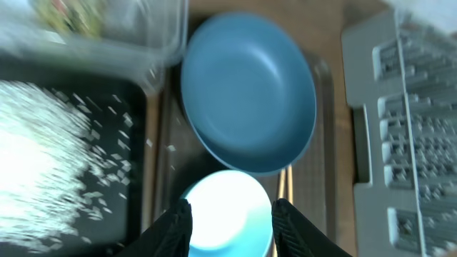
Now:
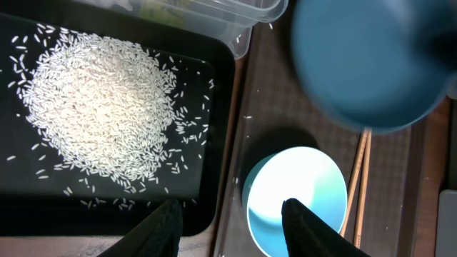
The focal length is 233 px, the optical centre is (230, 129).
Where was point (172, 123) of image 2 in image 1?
[85, 166]
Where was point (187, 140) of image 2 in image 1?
[106, 181]
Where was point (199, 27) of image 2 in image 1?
[102, 66]
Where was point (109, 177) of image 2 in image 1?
[5, 241]
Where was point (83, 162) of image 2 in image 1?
out of view
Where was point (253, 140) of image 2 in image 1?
[179, 169]
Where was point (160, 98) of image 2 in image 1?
[66, 140]
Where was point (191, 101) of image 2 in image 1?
[104, 138]
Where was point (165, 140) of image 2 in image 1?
[78, 186]
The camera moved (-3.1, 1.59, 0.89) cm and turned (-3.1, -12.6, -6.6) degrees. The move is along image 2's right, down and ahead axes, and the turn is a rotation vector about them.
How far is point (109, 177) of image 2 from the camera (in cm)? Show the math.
Same point in image 1: (5, 241)
Lens distortion: small
Corrected for the turn = (5, 241) rotated by (3.1, 12.6, 6.6) degrees = (83, 190)
Disparity in x = 83 - 109 = -26 px
Pixels from centre = 83 - 230 = -147 px
Depth = (focal length * move right - pixels from centre * move ahead) / disparity = (233 * (-3.1) - (-147) * 0.89) / (-26) = (-722.3 - (-130.83)) / (-26) = -591.47 / (-26) = 22.7 cm
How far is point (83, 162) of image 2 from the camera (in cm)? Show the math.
Same point in image 1: out of view, so can't triangulate
Depth by eye ≈ 21.9 cm
